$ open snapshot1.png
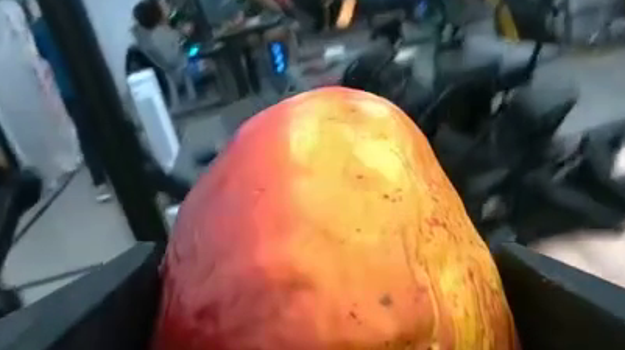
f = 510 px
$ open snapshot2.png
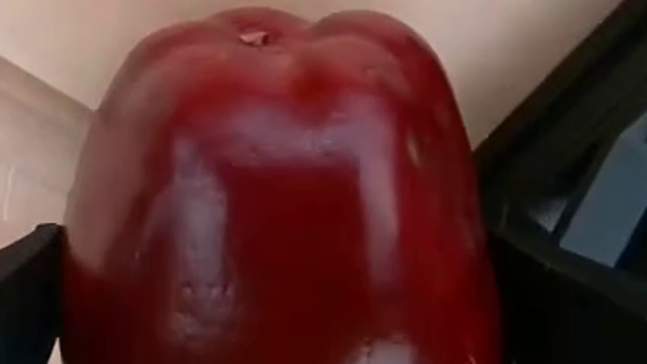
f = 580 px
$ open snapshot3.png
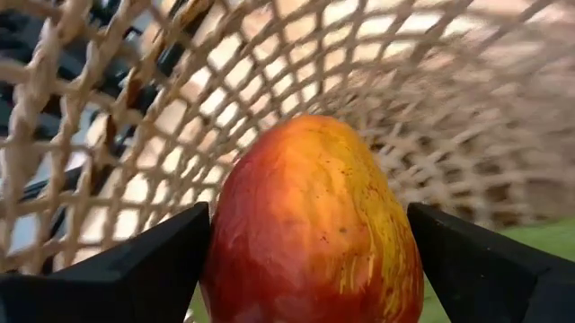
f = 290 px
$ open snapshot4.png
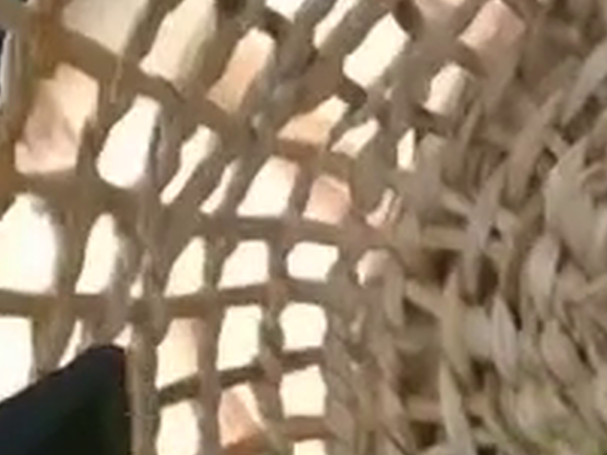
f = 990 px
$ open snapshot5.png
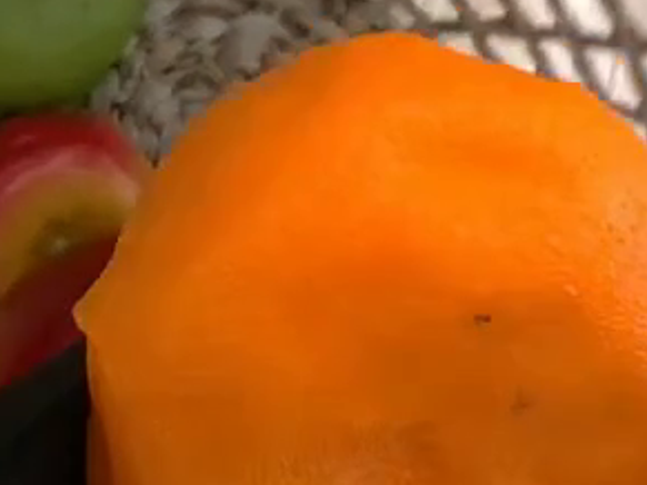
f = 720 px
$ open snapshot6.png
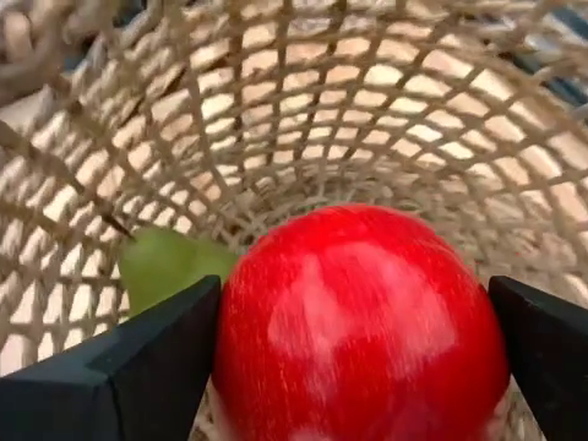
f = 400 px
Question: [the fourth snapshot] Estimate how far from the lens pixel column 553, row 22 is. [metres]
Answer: I'd estimate 0.231 meters.

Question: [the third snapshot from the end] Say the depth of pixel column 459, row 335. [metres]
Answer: Depth: 0.239 meters.

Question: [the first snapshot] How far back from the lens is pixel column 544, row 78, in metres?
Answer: About 0.457 meters.

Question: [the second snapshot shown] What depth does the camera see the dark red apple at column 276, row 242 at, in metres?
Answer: Approximately 0.074 meters.

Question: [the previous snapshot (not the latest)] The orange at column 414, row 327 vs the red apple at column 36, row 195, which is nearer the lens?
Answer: The orange is closer.

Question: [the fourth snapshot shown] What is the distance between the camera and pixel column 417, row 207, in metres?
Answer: 0.253 meters, roughly.

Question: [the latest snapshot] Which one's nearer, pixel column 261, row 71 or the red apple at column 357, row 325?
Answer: The closer one is the red apple at column 357, row 325.

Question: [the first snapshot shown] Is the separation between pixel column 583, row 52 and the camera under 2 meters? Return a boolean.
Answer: False

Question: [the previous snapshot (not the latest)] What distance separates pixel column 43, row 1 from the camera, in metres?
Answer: Looks like 0.179 meters.

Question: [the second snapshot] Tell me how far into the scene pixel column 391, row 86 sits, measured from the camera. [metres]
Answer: 0.079 meters from the camera.

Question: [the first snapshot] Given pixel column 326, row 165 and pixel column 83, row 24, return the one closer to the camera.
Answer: Should be pixel column 326, row 165.

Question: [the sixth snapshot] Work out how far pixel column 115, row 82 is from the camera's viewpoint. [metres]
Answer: Looks like 0.168 meters.

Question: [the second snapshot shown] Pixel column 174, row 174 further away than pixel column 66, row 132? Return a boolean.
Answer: False

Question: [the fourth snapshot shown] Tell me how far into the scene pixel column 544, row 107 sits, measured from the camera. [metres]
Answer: About 0.232 meters from the camera.

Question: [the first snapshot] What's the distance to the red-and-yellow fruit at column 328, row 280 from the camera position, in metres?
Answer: Looks like 0.076 meters.

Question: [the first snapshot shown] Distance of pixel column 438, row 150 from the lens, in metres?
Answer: Approximately 0.532 meters.

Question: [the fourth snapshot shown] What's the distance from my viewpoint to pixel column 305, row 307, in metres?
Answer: 0.260 meters, roughly.

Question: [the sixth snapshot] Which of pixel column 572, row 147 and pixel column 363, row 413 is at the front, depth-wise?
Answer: I'd say pixel column 363, row 413.

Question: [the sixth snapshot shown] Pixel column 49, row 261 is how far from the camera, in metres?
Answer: Close to 0.211 meters.

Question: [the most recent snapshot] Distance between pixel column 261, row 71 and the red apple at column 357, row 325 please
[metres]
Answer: Somewhere around 0.185 meters.

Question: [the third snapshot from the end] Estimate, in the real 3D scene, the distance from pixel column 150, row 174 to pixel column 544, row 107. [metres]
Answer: My estimate is 0.094 meters.

